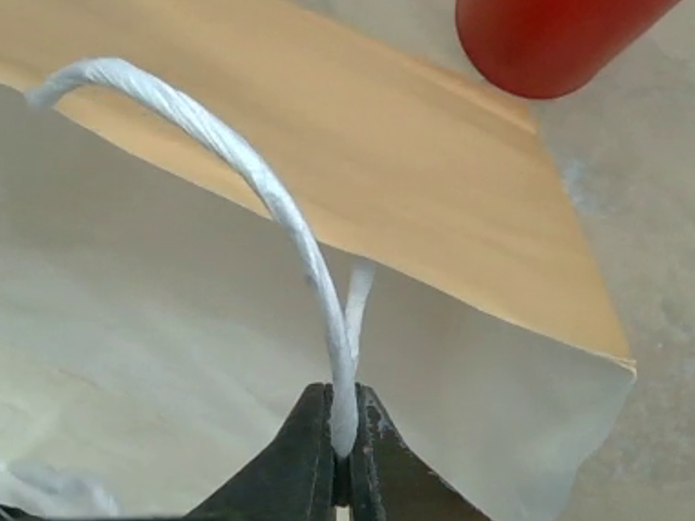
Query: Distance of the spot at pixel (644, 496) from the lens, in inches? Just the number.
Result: 17.3
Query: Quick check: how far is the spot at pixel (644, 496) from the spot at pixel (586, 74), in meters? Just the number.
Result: 0.264
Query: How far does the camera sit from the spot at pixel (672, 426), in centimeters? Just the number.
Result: 44.8
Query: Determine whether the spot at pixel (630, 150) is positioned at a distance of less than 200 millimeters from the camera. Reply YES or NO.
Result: NO
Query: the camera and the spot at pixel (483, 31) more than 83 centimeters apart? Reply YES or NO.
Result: NO
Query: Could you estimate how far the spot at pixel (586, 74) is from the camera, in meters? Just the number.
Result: 0.441
